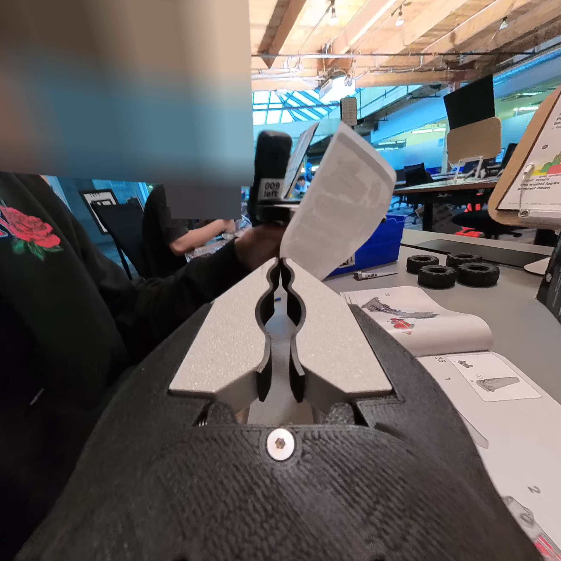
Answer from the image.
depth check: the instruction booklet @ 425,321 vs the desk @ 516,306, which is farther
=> The desk is the more distant one.
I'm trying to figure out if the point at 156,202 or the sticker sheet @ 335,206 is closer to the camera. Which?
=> The sticker sheet @ 335,206 is nearer the lens.
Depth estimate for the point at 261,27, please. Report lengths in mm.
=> The point at 261,27 sits about 3789 mm away.
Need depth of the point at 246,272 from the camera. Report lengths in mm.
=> 388 mm.
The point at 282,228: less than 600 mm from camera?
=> yes
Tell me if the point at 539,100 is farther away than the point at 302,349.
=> yes
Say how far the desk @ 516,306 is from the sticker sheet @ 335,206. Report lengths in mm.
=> approx 344 mm
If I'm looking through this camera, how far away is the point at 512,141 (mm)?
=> Approximately 4408 mm.
